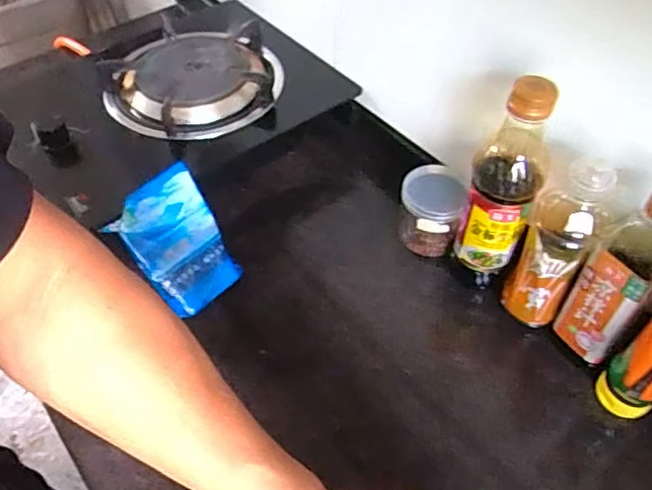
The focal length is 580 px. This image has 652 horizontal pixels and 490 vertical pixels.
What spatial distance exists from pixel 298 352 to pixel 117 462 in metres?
0.212

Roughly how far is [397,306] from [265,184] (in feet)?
0.877

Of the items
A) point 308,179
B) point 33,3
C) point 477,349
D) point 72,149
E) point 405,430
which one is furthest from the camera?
point 33,3

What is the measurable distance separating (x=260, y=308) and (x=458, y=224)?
252mm

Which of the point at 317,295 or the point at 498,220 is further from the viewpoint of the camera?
the point at 317,295

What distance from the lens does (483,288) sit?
0.700 metres

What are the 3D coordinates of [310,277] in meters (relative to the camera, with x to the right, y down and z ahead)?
(-0.020, 0.040, 0.718)

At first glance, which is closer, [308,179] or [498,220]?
[498,220]

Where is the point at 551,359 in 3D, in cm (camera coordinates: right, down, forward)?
(24.9, 12.6, 63.8)

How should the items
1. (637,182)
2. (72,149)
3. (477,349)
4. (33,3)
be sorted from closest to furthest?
(637,182), (477,349), (72,149), (33,3)

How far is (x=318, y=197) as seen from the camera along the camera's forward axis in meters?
0.808

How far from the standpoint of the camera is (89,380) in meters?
0.341

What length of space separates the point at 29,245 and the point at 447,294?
504 millimetres

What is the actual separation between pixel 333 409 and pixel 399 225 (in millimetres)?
270

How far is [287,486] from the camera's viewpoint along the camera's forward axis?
1.162 feet

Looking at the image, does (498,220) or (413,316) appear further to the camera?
(413,316)

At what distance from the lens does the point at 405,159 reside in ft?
2.552

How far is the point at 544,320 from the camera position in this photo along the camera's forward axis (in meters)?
0.636

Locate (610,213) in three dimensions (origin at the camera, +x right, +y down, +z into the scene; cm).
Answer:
(27.3, -3.0, 55.6)

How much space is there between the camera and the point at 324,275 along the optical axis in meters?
0.718

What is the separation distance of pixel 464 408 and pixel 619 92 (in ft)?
1.165

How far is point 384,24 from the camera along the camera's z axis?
2.754ft

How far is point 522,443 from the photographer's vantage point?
58.2 cm
